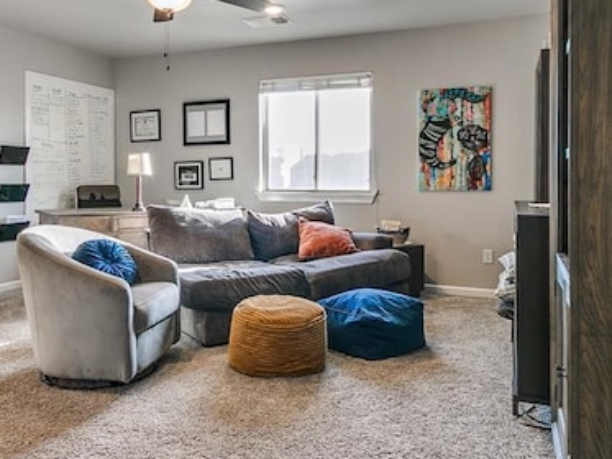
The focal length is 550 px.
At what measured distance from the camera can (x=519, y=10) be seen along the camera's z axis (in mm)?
4563

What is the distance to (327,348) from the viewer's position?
352 cm

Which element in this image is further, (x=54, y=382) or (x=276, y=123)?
(x=276, y=123)

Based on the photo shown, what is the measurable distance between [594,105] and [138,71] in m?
5.90

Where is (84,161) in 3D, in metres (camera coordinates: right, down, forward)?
(-2.47, -0.77, 6.04)

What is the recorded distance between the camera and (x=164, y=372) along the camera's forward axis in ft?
10.4

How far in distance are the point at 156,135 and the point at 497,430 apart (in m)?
5.01

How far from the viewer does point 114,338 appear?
9.26 feet

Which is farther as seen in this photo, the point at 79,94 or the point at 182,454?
the point at 79,94

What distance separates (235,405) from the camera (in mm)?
2705

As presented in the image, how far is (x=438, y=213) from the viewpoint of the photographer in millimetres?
5255

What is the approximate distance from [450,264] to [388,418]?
2.91 metres

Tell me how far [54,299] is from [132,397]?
64 centimetres

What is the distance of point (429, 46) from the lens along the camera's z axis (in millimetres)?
5114

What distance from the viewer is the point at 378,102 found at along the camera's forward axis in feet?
17.5

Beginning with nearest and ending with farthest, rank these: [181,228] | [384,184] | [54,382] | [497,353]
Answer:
[54,382] → [497,353] → [181,228] → [384,184]

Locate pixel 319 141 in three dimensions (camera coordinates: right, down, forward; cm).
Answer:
(13, -92, 567)

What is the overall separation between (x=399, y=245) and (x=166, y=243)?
2036 millimetres

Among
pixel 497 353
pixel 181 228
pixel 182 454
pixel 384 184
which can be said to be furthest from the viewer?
pixel 384 184

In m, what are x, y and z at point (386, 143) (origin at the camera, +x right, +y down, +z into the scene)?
(0.78, -0.85, 5.36)

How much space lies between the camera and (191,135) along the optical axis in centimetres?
615

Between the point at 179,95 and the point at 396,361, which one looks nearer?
the point at 396,361

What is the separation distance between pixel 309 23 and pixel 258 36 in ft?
2.26
